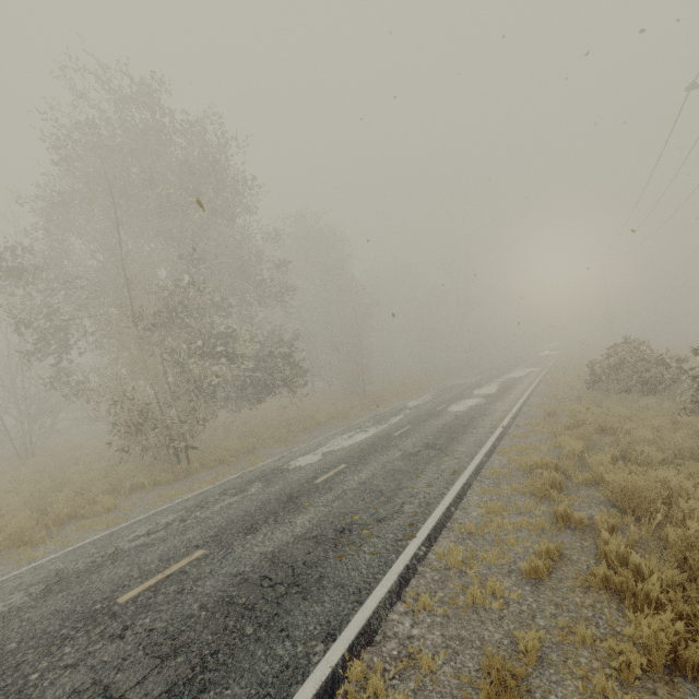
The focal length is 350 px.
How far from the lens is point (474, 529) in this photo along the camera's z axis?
6590 millimetres

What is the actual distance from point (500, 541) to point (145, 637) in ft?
18.6

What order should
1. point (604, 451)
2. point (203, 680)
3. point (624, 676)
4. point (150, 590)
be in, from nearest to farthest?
1. point (624, 676)
2. point (203, 680)
3. point (150, 590)
4. point (604, 451)

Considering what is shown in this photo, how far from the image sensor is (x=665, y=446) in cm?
897

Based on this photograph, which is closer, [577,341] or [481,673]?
[481,673]

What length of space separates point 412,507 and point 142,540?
19.5ft

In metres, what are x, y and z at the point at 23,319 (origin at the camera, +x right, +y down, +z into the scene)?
(-12.91, -1.19, 13.84)

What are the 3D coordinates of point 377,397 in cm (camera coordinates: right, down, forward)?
(200, 341, 2509)

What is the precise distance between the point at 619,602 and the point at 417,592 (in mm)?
2598

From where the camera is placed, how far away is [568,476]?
854 cm

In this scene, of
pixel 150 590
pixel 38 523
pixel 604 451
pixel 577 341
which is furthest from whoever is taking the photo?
pixel 577 341

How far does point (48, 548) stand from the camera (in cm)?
842

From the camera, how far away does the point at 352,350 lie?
30359 millimetres

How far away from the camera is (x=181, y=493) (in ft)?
36.2

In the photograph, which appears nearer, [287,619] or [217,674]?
[217,674]

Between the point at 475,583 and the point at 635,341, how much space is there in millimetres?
16867

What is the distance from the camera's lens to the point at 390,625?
15.1ft

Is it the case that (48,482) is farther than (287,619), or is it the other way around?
(48,482)

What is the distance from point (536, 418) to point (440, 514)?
8.87 metres

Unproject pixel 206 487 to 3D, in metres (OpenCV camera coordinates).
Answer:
(-4.45, 4.31, 10.91)

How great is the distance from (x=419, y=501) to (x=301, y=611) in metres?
3.72

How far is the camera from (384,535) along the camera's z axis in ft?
21.5

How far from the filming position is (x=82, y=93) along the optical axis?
13.7 meters
